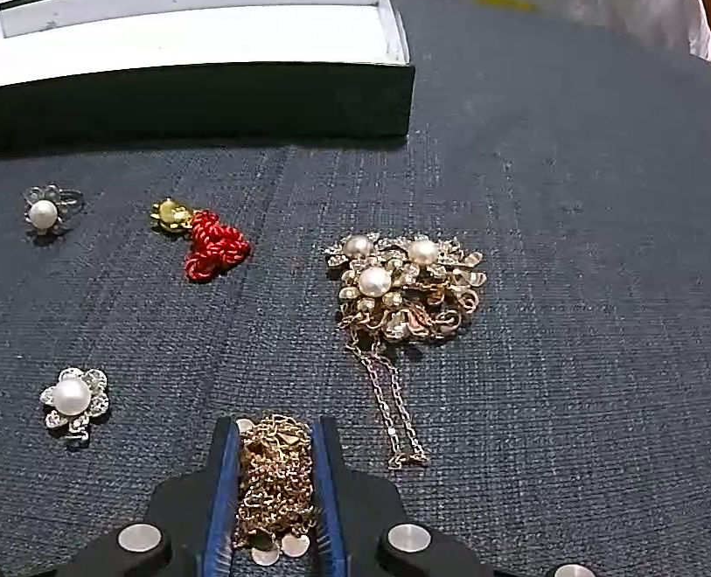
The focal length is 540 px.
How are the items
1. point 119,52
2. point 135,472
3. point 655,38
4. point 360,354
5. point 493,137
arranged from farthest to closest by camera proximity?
point 655,38, point 119,52, point 493,137, point 360,354, point 135,472

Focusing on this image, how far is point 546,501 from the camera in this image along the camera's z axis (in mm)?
123

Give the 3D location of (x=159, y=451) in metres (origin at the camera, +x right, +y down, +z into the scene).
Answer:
(-0.049, 0.042, 0.127)

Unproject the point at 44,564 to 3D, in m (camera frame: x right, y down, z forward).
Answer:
(-0.072, 0.066, 0.100)

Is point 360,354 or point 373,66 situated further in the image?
point 373,66

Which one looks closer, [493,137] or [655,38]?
[493,137]

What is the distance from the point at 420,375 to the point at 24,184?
0.190m

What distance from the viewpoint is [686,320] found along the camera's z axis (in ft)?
0.558

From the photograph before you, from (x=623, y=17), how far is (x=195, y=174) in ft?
1.845

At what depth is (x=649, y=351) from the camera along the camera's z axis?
0.159 metres

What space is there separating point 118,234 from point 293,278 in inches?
2.75

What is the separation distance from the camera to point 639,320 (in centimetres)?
16.8

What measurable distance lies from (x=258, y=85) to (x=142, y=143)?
0.206ft

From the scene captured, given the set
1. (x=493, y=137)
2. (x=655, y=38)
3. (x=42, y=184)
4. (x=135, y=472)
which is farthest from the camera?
(x=655, y=38)

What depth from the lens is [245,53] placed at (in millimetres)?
302

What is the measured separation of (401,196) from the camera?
20.7 cm

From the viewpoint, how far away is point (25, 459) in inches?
4.70

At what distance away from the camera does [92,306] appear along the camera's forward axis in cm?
15.9

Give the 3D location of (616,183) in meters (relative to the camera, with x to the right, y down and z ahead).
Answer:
(0.123, -0.049, 0.228)

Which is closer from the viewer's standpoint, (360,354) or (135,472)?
(135,472)

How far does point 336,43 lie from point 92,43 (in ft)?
0.589

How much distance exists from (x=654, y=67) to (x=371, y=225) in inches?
13.34

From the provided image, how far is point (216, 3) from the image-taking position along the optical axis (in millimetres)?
369
